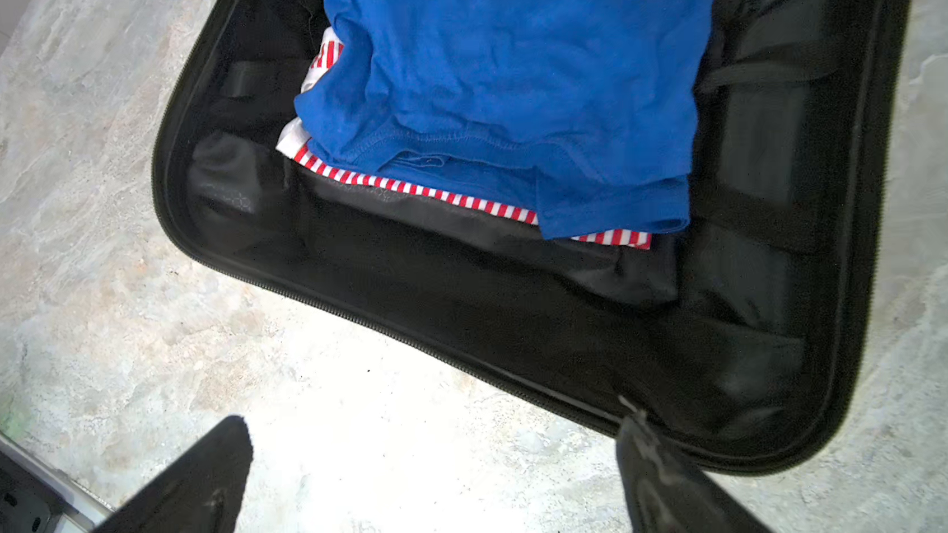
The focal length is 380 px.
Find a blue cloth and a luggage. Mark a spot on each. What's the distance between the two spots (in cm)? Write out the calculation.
Blue cloth: pixel (508, 88), depth ≈ 26.3 cm
Luggage: pixel (709, 331), depth ≈ 22.0 cm
Offset in the image plane ≈ 18.2 cm
Depth offset = 26.3 − 22.0 = 4.3 cm
Total distance = √(offset in the image plane² + depth offset²) = √(18.2² + 4.3²) = 18.7 cm
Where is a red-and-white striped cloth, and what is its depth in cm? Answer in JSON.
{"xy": [295, 137], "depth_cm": 28.0}
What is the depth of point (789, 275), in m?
0.194
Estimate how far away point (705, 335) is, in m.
0.221
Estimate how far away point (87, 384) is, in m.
0.352
